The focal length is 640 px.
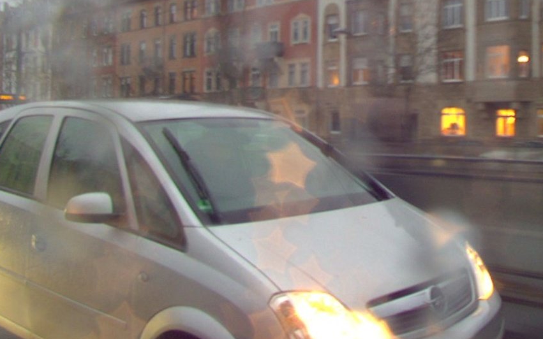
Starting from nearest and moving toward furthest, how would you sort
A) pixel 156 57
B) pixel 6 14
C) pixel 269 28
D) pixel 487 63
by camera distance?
pixel 6 14
pixel 487 63
pixel 269 28
pixel 156 57

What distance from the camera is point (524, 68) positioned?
37.0 metres

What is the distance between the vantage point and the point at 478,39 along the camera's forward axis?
38.2m

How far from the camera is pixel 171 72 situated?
64.0 m

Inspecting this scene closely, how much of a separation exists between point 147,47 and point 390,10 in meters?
31.2

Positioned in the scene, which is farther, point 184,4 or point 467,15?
point 184,4

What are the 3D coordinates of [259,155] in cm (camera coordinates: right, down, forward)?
(-7, -10, 443)

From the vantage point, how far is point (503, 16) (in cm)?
3725

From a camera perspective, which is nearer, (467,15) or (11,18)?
(11,18)

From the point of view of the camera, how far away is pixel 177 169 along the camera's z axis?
4.81 m

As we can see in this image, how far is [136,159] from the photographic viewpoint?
15.5 ft

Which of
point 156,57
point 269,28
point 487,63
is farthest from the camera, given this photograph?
point 156,57

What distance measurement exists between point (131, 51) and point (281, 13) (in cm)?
2289

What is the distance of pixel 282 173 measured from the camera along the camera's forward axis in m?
4.33

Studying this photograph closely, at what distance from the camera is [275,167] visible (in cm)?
425

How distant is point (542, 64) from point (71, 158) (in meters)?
37.5

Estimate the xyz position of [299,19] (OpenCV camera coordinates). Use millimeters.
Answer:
(2303, -11885, 51038)

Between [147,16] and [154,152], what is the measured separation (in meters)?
65.3

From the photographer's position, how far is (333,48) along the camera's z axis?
159 ft

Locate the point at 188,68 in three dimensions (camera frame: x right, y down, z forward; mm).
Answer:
(-7937, -9556, 62022)

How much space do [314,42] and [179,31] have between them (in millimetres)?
18361

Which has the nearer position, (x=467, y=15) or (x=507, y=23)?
(x=507, y=23)

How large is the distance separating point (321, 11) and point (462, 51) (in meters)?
13.3
